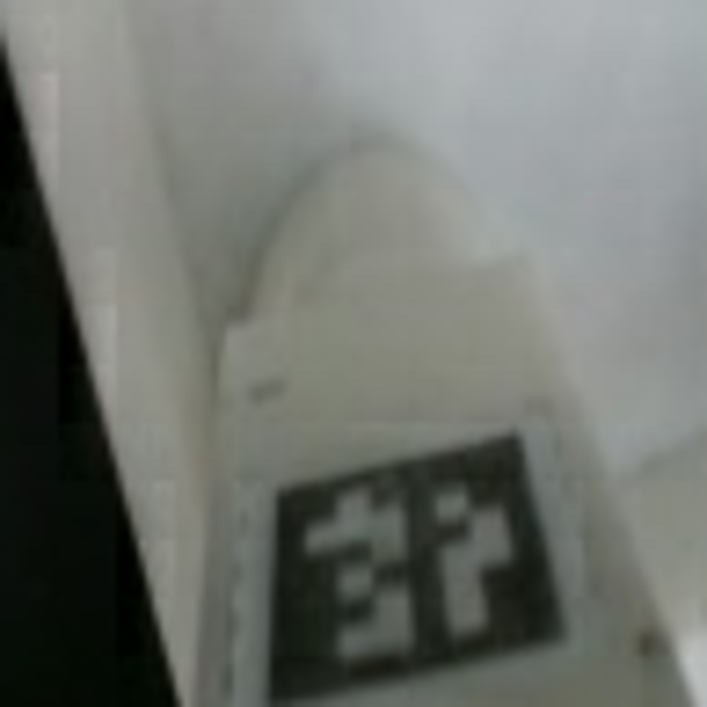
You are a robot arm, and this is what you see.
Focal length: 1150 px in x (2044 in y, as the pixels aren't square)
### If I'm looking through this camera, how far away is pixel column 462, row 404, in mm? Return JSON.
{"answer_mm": 99}

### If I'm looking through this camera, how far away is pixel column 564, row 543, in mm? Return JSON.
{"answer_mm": 83}

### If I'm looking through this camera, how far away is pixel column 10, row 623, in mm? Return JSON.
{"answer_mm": 150}

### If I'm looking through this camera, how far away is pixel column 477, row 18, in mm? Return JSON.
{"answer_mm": 138}

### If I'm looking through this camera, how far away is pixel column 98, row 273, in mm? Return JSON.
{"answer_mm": 116}

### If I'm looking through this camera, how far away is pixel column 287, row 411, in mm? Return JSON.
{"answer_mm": 104}

